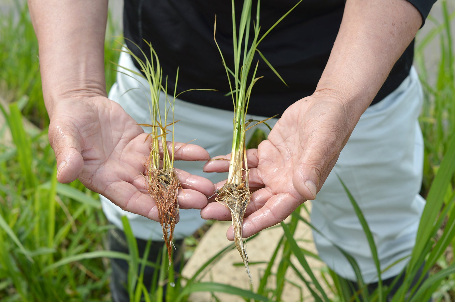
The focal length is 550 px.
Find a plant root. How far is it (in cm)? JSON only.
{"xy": [237, 210], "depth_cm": 49.3}
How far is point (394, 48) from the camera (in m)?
0.474
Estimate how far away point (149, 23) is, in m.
0.556
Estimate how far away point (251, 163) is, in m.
0.536
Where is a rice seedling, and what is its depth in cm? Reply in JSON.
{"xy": [159, 140], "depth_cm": 56.8}
